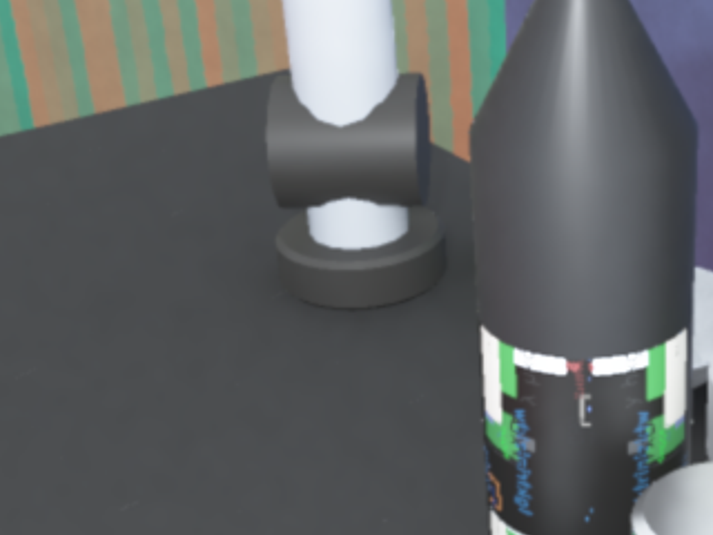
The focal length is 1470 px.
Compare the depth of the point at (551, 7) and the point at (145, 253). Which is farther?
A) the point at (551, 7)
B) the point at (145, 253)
B) the point at (145, 253)
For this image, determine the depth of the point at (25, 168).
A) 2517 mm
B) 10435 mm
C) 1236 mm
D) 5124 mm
C) 1236 mm
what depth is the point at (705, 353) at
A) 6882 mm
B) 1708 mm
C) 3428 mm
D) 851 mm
D) 851 mm
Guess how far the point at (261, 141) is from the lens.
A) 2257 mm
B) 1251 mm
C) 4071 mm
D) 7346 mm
B) 1251 mm
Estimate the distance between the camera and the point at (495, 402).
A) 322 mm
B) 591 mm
B) 591 mm
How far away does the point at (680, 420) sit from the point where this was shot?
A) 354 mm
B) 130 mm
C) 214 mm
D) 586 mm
D) 586 mm
